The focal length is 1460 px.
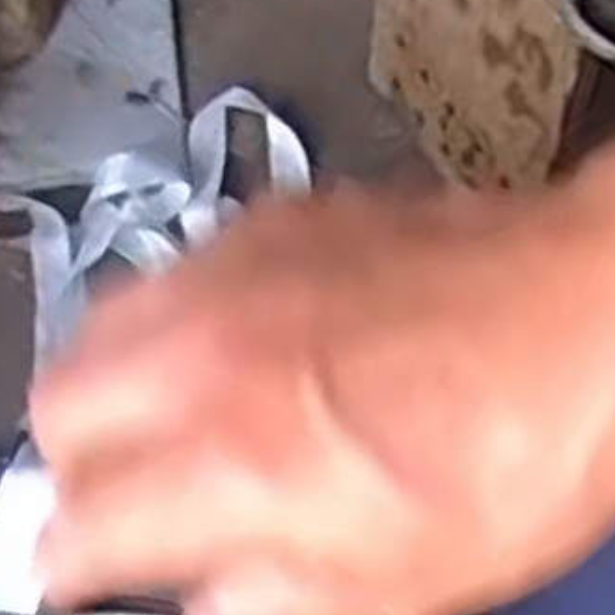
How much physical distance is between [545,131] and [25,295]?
1.149ft

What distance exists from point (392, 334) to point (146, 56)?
2.606 feet

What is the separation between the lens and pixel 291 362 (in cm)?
27.4

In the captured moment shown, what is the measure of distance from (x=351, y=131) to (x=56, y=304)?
0.762 feet

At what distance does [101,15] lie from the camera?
105.8 cm

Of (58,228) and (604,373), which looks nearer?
(604,373)

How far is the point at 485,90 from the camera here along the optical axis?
87.8 cm

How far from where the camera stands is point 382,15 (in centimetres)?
96.6

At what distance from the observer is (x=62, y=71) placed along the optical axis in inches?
40.81

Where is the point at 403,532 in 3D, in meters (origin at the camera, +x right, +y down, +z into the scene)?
(0.018, 0.042, 0.272)

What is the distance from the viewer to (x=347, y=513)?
26.9 centimetres

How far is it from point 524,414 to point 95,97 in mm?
792

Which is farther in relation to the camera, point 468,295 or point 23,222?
point 23,222

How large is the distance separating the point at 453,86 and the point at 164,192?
200mm

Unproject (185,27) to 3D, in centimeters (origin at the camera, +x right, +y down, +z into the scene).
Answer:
(-8.8, -20.0, 107.2)

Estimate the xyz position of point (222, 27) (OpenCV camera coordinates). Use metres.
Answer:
(-0.060, -0.194, 1.044)

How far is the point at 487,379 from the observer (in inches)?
10.71

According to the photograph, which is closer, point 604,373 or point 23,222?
point 604,373

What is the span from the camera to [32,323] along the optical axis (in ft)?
3.116

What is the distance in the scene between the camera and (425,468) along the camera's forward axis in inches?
10.59

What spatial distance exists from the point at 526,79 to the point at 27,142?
0.360 meters
